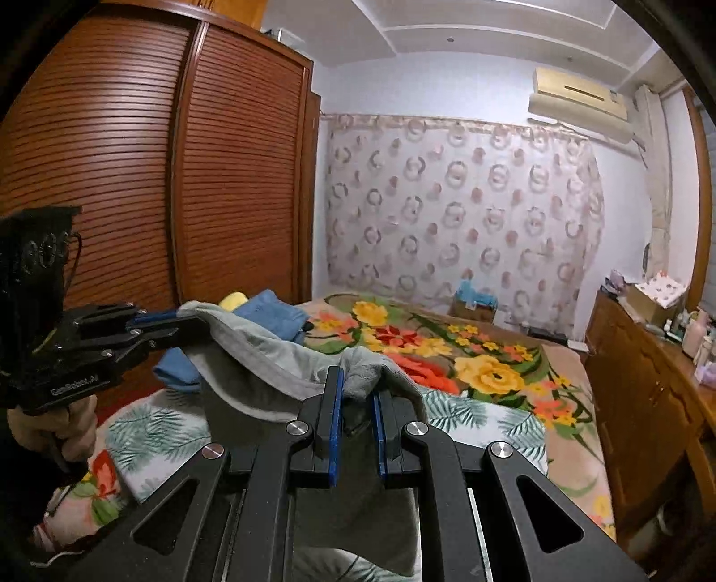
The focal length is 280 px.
- Is the spot at pixel (565, 340) in front of the spot at pixel (199, 417), as seen from the camera? Yes or no?
- no
- what's the real distance the spot at pixel (295, 235) to the spot at pixel (387, 274)
A rough figure will do. Don't use digits.
- one hundred two centimetres
- Could you estimate how far the spot at pixel (294, 213) is from the camera? A rough figure will do. Don't use digits.
- one hundred thirty-two centimetres
- Distance between the spot at pixel (466, 316) and the spot at pixel (199, 417) please
A rough figure will do. Don't use digits.
- one hundred seventy-three centimetres
- I'd like the distance from the camera to the spot at pixel (466, 316). A rough figure will do. Don't use digits.
- one hundred seventy-eight centimetres
- What depth does the camera see the spot at pixel (399, 217) at? A rough figure will do. Don't use digits.
- two hundred two centimetres
